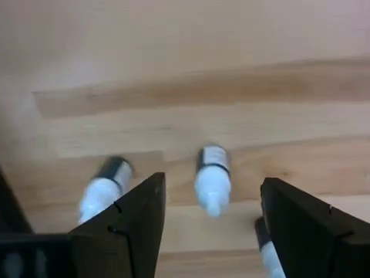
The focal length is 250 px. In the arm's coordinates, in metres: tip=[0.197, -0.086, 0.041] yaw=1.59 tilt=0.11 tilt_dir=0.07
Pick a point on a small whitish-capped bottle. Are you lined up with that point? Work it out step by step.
Small whitish-capped bottle: pixel (213, 179)
Spot straight below the gripper: (212, 156)
Offset right in the image ≈ 0.000 m
Offset up in the image ≈ -0.006 m
Image right, in the arm's axes = (cos(yaw), sin(yaw)) = (cos(1.59), sin(1.59)) = (-0.019, 1.000)
Image up, in the arm's axes = (-sin(yaw), cos(yaw)) = (-1.000, -0.019)
Move = offset right * image right + offset up * image up = 0.000 * (-0.019, 1.000) + (-0.006) * (-1.000, -0.019) = (0.006, 0.000) m
Goal = tip + move = (0.197, -0.086) + (0.006, 0.000) = (0.203, -0.086) m
Distance to move = sqrt(0.006^2 + 0.000^2) = 0.006 m
Lined up (within 0.02 m)? 0.006 < 0.02, so yes
